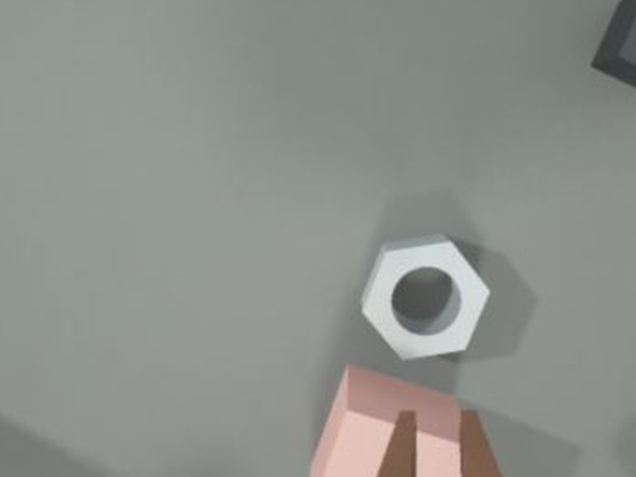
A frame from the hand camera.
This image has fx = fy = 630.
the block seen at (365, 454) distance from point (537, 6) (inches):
5.4
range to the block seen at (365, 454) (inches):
6.4
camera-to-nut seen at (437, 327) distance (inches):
7.2
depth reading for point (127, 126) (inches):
7.5
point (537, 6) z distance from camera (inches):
7.1
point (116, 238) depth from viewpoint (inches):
7.7
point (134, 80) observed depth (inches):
7.5
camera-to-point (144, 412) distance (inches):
8.0
